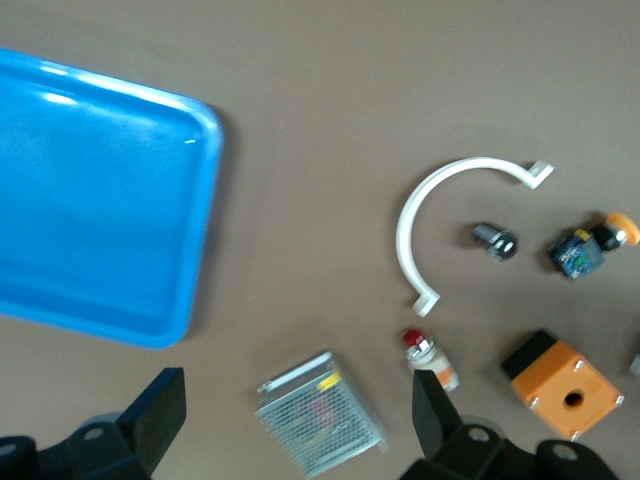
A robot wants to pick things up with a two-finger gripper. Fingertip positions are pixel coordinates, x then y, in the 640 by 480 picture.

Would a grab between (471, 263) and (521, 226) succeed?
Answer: Yes

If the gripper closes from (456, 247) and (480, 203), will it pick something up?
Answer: No

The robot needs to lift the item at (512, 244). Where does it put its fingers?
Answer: [[477, 258], [504, 217]]

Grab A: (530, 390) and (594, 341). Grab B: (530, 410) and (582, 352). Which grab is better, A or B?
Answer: B

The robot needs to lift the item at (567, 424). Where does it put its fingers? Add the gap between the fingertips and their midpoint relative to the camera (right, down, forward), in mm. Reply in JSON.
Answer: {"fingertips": [[524, 404], [588, 358]], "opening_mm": 88, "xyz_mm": [266, 157, 438]}

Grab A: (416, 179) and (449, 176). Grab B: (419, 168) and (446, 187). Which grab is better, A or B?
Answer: B

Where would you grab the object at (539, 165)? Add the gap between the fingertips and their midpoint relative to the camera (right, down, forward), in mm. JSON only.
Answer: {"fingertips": [[404, 184], [427, 202]], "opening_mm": 31, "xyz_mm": [97, -53, 403]}

